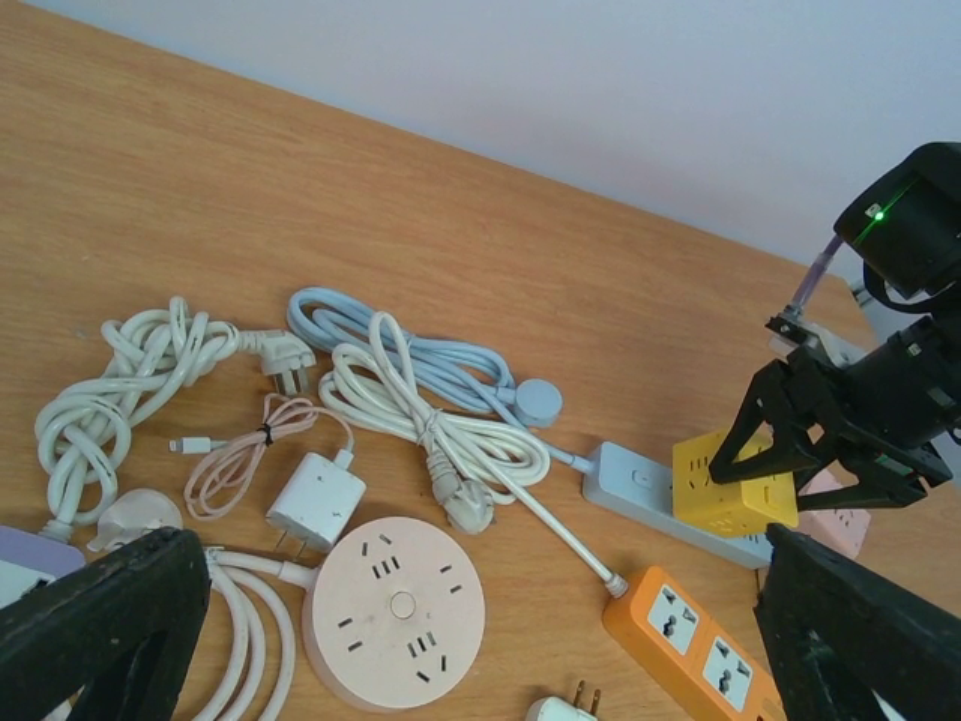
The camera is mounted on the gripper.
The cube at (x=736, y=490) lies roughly 34.0 centimeters from the fingertips.
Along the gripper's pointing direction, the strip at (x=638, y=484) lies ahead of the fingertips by 29.1 centimeters.
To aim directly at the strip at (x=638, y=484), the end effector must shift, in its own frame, down.
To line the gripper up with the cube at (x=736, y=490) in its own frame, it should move 16.7 centimeters to the right and 17.5 centimeters down.
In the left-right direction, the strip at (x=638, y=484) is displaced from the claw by 11.9 centimeters to the right.
